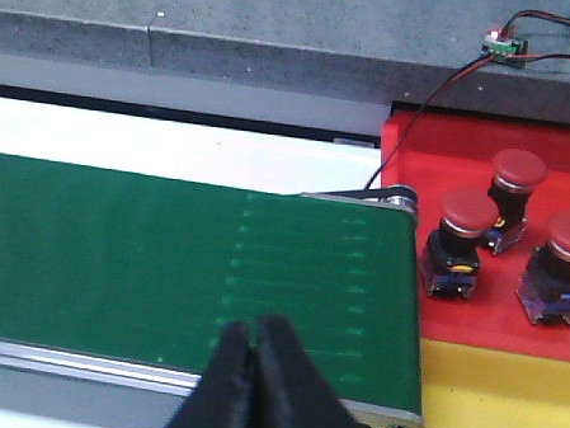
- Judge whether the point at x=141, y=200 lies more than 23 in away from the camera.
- no
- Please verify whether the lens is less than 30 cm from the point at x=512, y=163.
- no
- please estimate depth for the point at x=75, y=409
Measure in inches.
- It's 14.7 in away.
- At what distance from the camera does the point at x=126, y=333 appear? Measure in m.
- Close to 0.333 m.
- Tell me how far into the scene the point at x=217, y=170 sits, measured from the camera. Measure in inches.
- Its depth is about 21.7 in.
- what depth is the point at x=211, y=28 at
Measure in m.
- It's 0.542 m away.
